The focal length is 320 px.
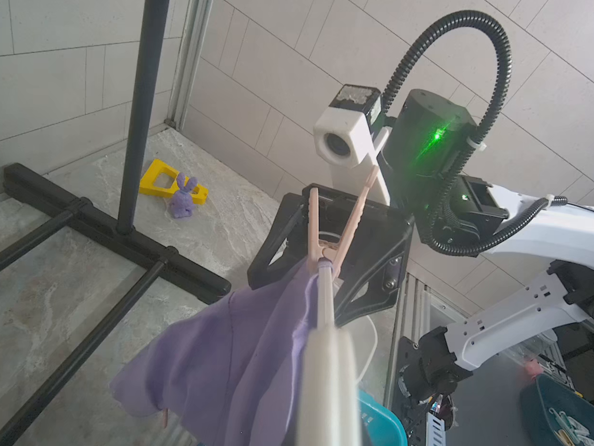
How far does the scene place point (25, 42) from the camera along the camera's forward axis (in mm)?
470

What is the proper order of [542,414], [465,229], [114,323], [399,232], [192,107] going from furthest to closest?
[192,107]
[542,414]
[114,323]
[465,229]
[399,232]

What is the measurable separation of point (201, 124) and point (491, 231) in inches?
29.77

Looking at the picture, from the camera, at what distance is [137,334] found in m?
0.486

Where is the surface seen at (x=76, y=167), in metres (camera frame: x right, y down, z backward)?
(-0.404, -0.098, -0.639)

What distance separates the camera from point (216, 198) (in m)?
0.736

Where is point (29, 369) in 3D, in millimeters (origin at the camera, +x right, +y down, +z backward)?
(-314, 162, -413)

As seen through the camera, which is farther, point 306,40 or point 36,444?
point 306,40

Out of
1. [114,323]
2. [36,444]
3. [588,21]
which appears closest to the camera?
[36,444]

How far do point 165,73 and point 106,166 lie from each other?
23.6 centimetres

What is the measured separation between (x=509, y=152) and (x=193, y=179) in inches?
26.13

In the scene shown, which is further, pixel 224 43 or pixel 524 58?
pixel 224 43

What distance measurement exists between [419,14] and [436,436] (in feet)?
2.436

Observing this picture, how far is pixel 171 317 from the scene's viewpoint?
52.1cm

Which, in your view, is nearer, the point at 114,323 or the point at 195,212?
the point at 114,323

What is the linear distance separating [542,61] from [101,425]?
0.881 m

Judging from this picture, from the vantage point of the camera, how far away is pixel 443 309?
831 mm

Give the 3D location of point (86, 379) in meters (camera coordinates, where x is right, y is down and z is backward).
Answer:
(-0.259, 0.182, -0.428)

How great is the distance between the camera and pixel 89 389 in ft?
1.386

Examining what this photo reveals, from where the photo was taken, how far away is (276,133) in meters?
0.815

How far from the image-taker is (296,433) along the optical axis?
0.063 meters

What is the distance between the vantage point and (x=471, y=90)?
627 millimetres

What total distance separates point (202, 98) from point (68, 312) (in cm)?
55.8
